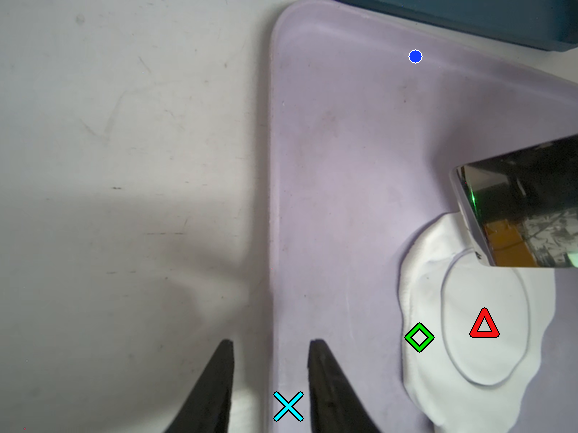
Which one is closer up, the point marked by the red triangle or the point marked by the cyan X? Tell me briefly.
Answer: Pretty sure it's the point marked by the cyan X.
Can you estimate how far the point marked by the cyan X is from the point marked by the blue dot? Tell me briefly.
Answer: Around 8.1 inches, point to point.
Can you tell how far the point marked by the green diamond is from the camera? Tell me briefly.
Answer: It's about 5.8 inches away.
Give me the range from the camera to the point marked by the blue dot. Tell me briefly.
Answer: That's 6.4 inches.
